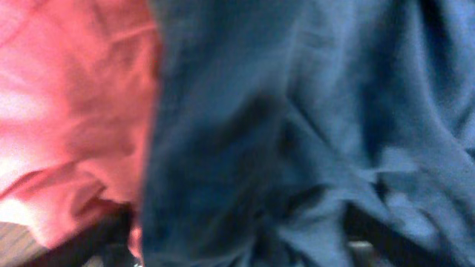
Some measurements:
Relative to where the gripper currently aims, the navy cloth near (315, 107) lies 3.9 centimetres right and 3.3 centimetres up.
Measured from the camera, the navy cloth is 11.8 centimetres away.
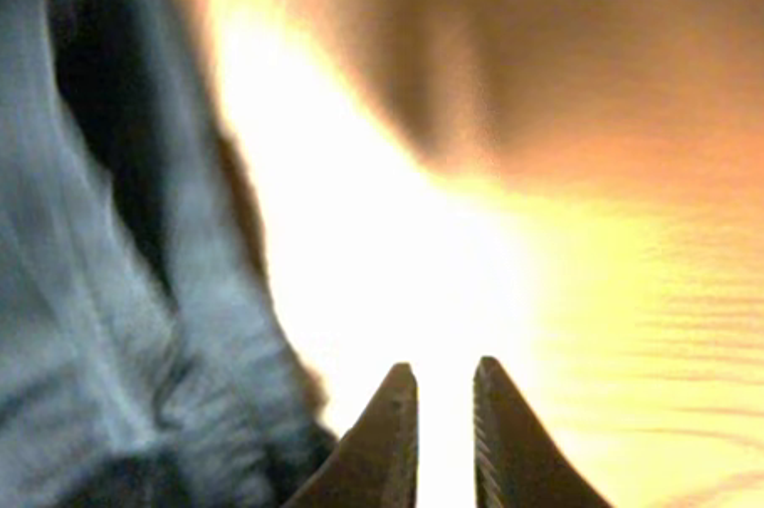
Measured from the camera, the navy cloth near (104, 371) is 14.8 centimetres away.
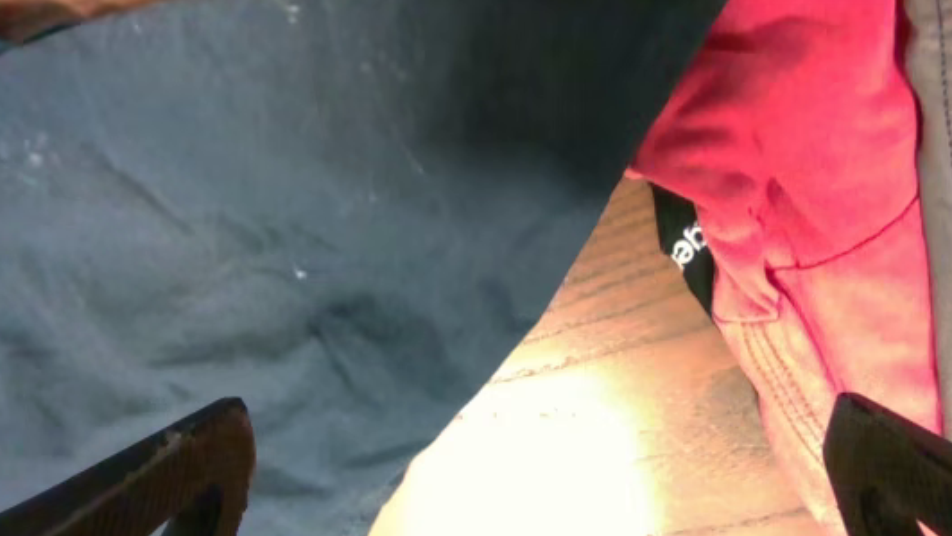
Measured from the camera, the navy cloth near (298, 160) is 20.5 centimetres away.
